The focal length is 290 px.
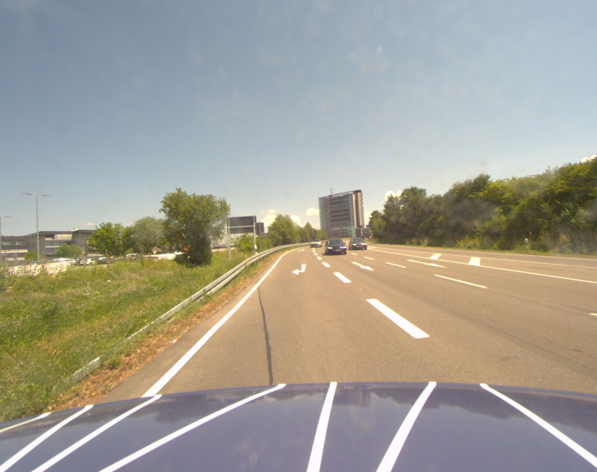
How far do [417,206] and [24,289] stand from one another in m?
45.2

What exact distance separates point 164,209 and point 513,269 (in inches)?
1175

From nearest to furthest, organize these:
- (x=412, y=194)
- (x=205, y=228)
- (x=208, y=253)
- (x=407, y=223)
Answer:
(x=205, y=228) → (x=208, y=253) → (x=407, y=223) → (x=412, y=194)

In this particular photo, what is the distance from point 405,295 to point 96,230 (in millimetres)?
75944

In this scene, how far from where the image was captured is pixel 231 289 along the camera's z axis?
10204 millimetres

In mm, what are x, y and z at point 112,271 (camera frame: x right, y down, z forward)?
(-12011, 2384, 21008)

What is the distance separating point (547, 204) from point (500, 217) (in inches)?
185

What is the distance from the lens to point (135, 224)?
60.4m

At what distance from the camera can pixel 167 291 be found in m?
10.4

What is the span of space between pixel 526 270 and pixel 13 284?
22362 mm

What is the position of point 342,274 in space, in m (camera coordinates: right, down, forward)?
(2.09, 1.73, 13.09)

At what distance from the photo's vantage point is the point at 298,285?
1070cm

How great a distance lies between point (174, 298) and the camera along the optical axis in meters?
9.53

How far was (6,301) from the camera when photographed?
12.7 metres

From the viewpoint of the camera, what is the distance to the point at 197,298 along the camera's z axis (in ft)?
26.3

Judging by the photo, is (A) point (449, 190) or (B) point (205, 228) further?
(A) point (449, 190)

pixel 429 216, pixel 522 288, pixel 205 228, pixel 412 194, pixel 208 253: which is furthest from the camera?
pixel 412 194

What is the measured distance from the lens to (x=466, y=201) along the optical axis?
32707mm

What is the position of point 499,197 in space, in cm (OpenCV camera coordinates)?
(2141, -412, 2859)

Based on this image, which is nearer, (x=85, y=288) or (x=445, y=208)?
(x=85, y=288)

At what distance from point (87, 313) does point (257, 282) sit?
5.81 metres

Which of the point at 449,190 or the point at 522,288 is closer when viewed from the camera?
the point at 522,288

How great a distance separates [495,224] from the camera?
24947 millimetres
